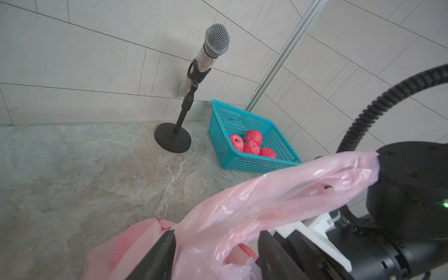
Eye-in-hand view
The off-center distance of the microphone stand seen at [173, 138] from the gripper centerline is 0.13 meters left.
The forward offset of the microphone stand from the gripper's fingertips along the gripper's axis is 0.36 meters.
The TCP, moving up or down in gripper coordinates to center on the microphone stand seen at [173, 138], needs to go 0.10 meters down.
